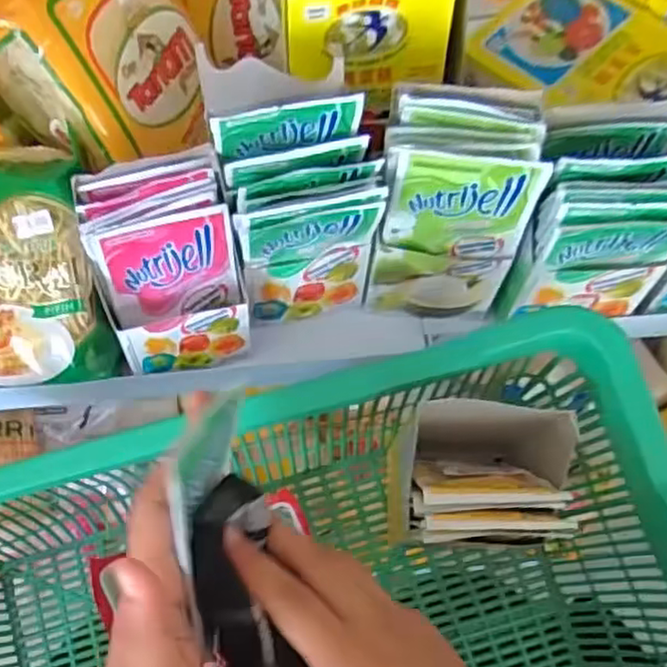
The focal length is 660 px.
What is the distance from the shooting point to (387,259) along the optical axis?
0.437m

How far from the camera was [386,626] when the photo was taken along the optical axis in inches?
10.86

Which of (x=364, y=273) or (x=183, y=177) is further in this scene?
(x=364, y=273)

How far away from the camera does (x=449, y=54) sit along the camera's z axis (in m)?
0.496

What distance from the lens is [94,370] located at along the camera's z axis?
0.417 metres

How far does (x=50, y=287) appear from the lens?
1.296ft

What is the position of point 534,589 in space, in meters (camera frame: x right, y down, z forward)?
(0.134, 0.174, 0.433)

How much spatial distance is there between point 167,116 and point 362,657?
0.345 m

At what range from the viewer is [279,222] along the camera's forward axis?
383mm

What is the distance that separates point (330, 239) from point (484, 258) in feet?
0.314

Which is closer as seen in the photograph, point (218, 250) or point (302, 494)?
point (218, 250)

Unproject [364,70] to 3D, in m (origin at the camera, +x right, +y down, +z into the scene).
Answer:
(0.015, -0.159, 0.491)

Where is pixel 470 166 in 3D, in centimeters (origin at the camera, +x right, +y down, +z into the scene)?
(6.8, -7.9, 39.2)

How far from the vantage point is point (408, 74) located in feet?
1.615

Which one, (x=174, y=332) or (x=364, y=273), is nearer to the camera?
(x=174, y=332)

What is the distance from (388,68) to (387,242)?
0.420 feet

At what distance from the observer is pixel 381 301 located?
1.539 ft

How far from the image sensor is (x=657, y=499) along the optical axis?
1.152ft

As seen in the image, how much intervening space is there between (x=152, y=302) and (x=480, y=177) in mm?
198

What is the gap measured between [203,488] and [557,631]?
0.953 ft

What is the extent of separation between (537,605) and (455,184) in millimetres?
269
